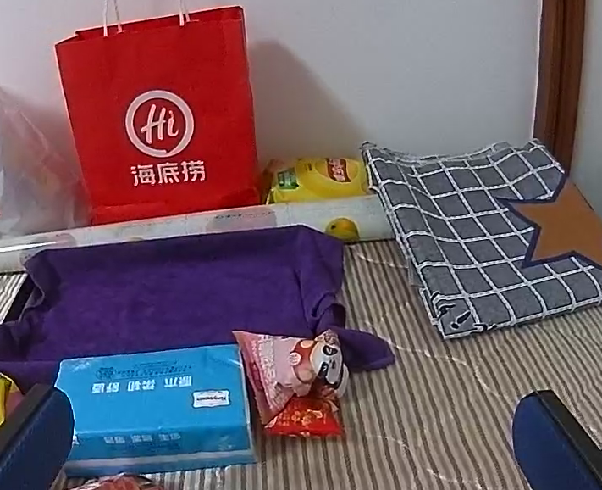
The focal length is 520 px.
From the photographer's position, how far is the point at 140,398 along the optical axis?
0.36 meters

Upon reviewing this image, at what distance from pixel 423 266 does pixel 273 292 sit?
160 millimetres

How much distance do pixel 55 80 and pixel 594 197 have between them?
819mm

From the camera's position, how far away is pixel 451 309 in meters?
0.48

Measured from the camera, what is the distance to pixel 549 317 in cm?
50.2

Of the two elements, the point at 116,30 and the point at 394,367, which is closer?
the point at 394,367

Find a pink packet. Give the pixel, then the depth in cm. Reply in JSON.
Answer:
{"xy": [295, 362], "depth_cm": 39.3}

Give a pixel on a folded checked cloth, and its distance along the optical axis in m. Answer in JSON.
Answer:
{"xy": [499, 231], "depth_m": 0.587}

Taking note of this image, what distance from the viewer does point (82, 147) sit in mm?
609

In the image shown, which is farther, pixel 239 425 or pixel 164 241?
pixel 164 241

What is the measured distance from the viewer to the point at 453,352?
472 millimetres

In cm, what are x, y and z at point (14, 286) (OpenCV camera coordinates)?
(-36.7, 5.3, 59.8)

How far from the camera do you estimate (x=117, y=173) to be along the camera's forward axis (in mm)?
633

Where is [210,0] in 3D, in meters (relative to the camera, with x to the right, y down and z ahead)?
(-0.122, -0.332, 0.648)

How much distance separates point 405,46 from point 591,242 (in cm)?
37.7

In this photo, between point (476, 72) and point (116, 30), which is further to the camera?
point (476, 72)

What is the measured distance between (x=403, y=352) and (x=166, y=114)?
381 mm

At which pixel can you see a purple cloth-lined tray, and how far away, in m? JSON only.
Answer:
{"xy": [181, 298], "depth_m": 0.558}

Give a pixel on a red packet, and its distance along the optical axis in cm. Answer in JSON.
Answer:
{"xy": [304, 417], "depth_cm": 37.5}

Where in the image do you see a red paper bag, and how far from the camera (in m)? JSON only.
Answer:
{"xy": [160, 116], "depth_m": 0.596}

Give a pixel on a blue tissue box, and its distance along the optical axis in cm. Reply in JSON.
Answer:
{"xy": [156, 409], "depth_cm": 35.3}

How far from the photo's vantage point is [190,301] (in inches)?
21.79

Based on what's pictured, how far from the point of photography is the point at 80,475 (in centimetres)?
35.9
